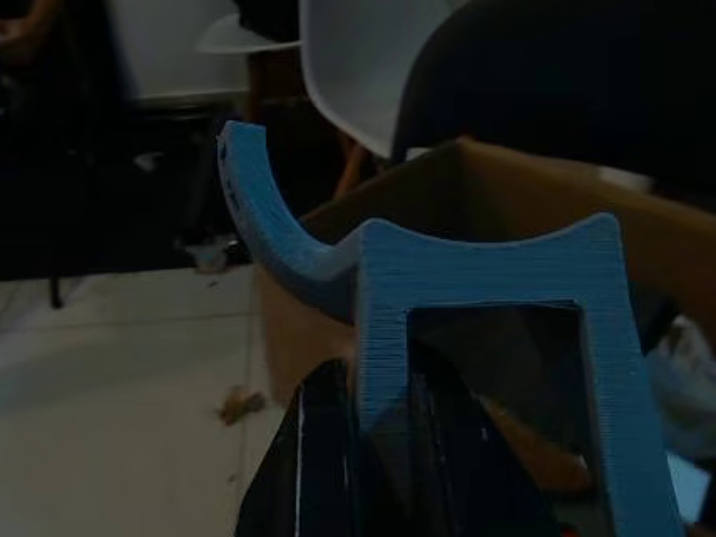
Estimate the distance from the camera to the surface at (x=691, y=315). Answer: 64.2 cm from the camera.
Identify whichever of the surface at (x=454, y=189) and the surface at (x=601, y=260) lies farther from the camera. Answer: The surface at (x=454, y=189), by depth.
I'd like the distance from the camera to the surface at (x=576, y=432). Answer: Roughly 9.3 cm.
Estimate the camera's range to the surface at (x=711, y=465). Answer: Estimated at 55.7 cm.
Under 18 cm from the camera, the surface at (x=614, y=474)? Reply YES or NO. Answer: YES.
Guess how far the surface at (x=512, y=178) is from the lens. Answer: Around 72.2 cm.
